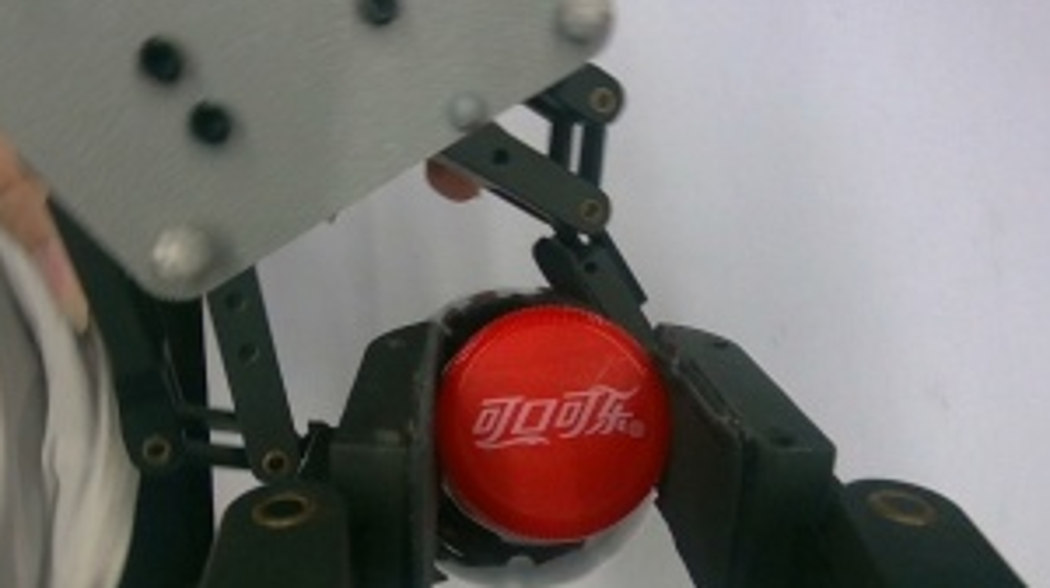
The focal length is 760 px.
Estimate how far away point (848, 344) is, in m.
0.289
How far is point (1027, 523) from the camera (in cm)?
27.9
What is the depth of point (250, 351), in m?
0.145
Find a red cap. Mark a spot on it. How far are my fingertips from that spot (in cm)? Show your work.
Where the fingertips would meet: pixel (538, 386), depth ≈ 11.2 cm
Red cap: pixel (547, 425), depth ≈ 11.0 cm
Ahead = object depth − fingertip depth = 11.0 − 11.2 = -0.2 cm
Right of the fingertips ≈ 0.1 cm
Down from the fingertips ≈ 0.5 cm
Straight-line distance = √(ahead² + right² + down²) = √((-0.2)² + 0.1² + 0.5²) = 0.5 cm
